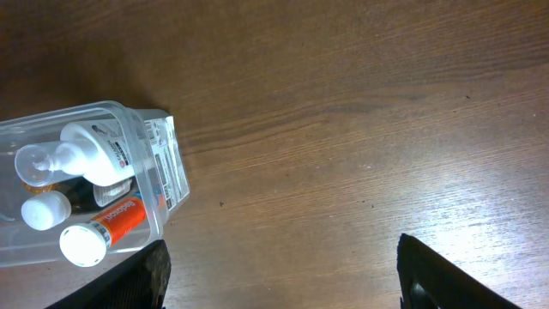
Prompt: Swiping the bottle at (88, 154) toward the gripper: left or right, from the camera's view?
Response: Right.

Prompt: If only the right half of the picture were blacked out, would the white cap at (46, 209) be mostly blacked out too?
Response: No.

Prompt: If the photo is rotated 90 degrees clockwise, which ends up farther right: the white cap at (46, 209) or the bottle at (88, 154)?
Response: The bottle.

Prompt: Is the horizontal gap from the bottle at (88, 154) to the left edge bigger than half the image width?
Response: No.

Prompt: Which answer, left or right, is the mistaken side of the gripper where the white cap at (46, 209) sits in the camera view?
Response: Right.

